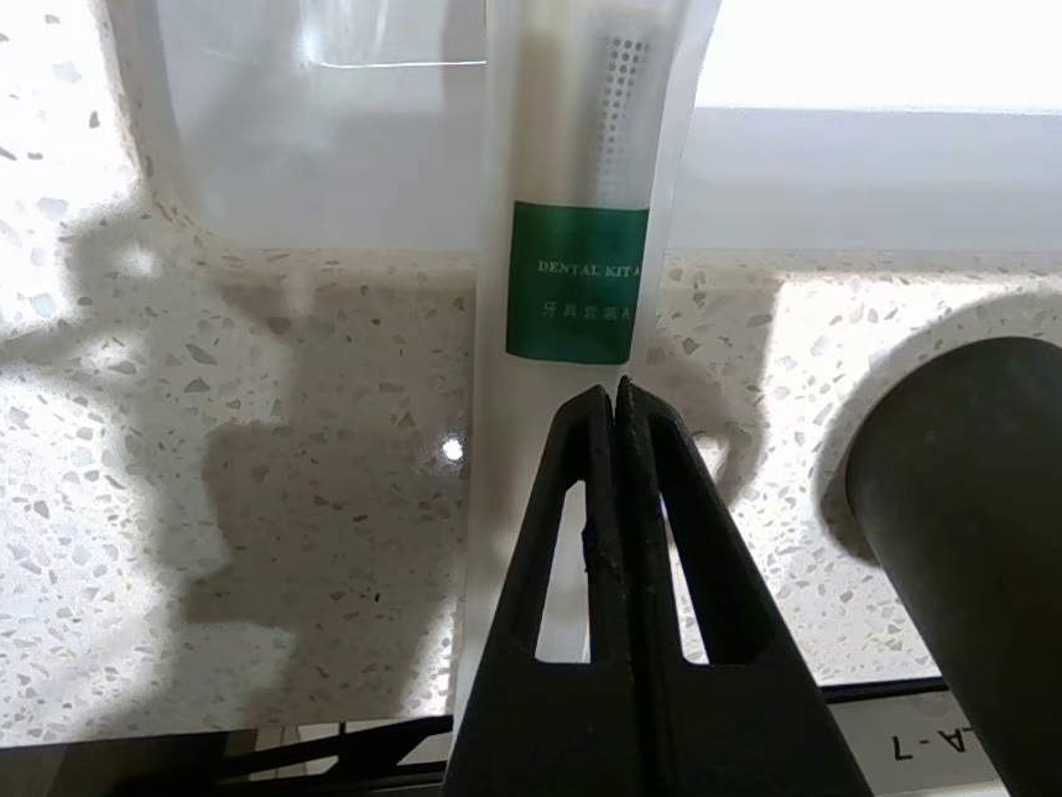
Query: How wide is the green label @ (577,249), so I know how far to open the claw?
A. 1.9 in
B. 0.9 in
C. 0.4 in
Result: B. 0.9 in
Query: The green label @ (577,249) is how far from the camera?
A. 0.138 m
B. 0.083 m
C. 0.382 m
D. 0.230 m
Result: A. 0.138 m
